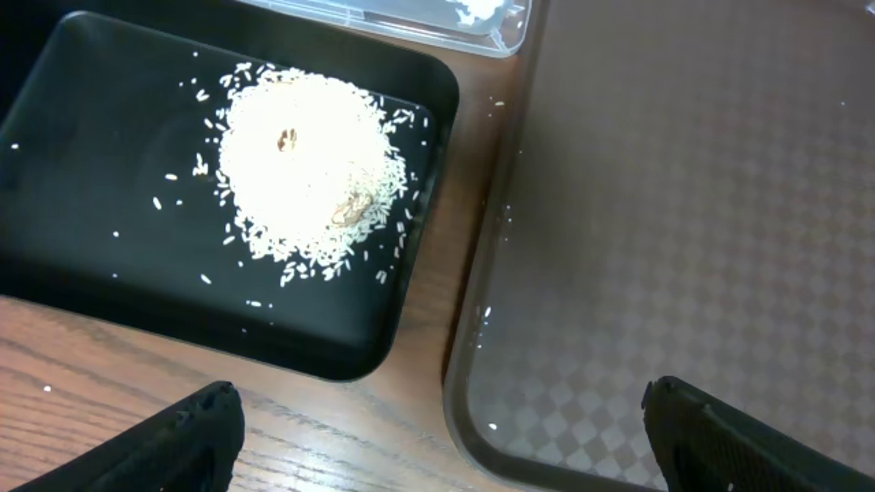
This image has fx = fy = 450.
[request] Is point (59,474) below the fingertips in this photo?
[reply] Yes.
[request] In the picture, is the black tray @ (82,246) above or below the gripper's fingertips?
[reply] In the picture, the black tray @ (82,246) is above the gripper's fingertips.
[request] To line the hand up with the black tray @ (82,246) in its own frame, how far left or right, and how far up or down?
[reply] Move 20 cm left and 4 cm down.
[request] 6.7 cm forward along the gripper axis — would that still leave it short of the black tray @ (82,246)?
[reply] yes
